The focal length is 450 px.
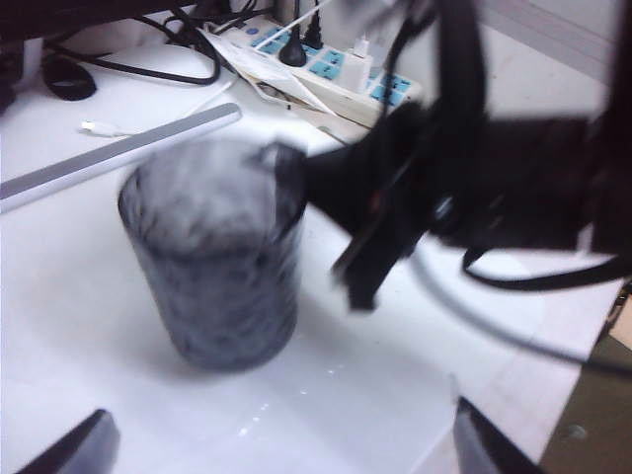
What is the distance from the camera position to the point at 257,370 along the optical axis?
0.264m

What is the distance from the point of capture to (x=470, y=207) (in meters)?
0.183

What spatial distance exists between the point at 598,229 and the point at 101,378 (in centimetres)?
24.9

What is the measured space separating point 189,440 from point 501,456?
194mm

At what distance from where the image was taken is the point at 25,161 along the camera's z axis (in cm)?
33.8

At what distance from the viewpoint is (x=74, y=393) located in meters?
0.237

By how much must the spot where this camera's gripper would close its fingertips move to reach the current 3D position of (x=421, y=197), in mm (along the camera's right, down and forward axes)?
(50, -55, 94)

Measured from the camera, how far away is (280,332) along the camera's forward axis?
257mm

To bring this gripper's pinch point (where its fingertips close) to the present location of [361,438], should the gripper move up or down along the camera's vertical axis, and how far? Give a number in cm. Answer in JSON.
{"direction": "down", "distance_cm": 7.3}

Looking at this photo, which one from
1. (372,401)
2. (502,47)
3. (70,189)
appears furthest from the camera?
(502,47)

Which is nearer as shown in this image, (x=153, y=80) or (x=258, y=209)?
(x=258, y=209)

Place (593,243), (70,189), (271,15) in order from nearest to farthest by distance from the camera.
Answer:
1. (593,243)
2. (70,189)
3. (271,15)

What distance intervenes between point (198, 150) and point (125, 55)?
1.001 feet

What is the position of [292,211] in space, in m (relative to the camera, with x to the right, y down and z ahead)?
(-0.015, -0.013, 0.215)

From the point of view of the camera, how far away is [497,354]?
0.999 ft

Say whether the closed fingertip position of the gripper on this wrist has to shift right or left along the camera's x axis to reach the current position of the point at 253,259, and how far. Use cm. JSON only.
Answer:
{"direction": "left", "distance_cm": 2.1}

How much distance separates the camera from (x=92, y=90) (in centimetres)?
40.5

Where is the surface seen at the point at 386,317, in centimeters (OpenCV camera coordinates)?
(4.3, 5.5, 30.8)

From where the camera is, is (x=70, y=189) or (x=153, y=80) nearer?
(x=70, y=189)

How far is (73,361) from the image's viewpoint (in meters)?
0.248

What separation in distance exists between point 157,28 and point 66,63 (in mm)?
134

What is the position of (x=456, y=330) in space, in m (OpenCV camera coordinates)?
(0.092, 0.064, 0.311)

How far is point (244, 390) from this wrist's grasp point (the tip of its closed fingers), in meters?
0.171

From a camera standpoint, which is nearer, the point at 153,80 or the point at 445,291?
the point at 445,291

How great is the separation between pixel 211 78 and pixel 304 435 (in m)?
0.355

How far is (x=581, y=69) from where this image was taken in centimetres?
47.6

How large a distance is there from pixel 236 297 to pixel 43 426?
0.123 meters
